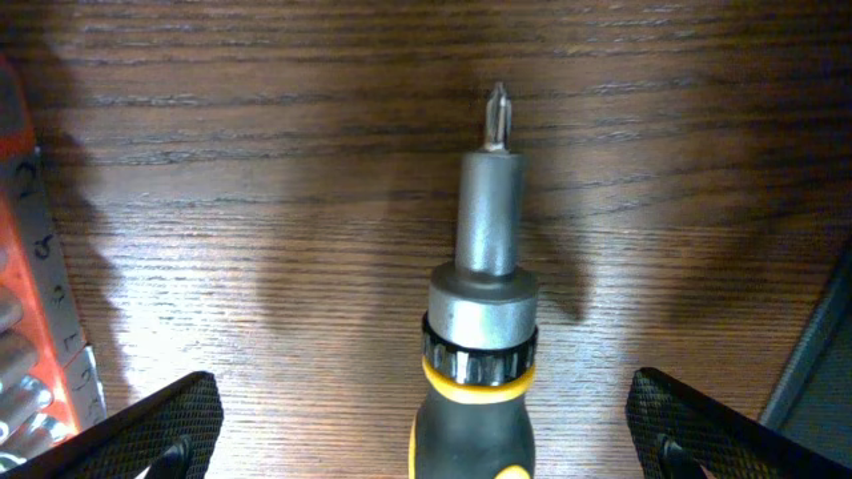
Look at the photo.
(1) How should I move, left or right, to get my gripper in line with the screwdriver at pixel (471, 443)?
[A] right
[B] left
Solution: A
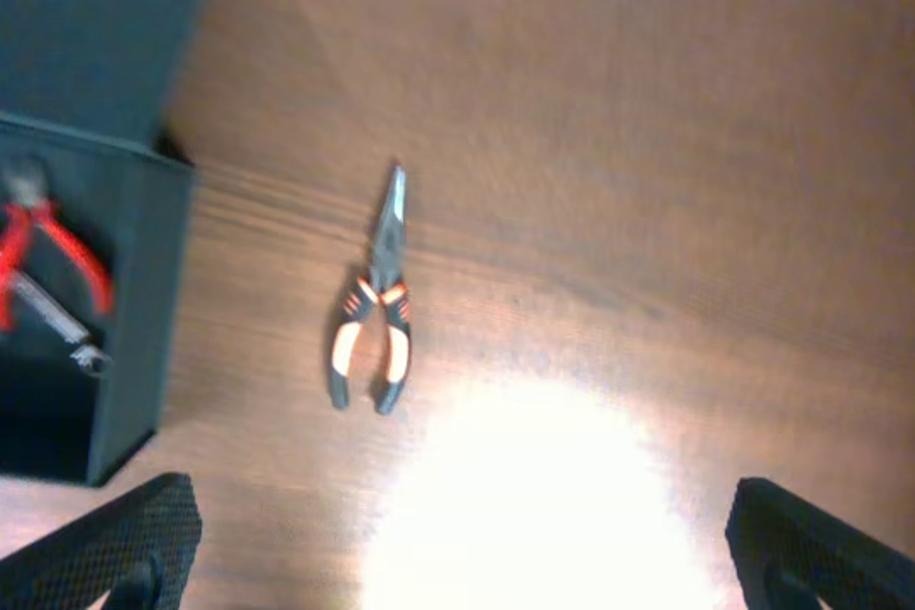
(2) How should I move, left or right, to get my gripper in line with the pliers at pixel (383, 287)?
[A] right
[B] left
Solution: B
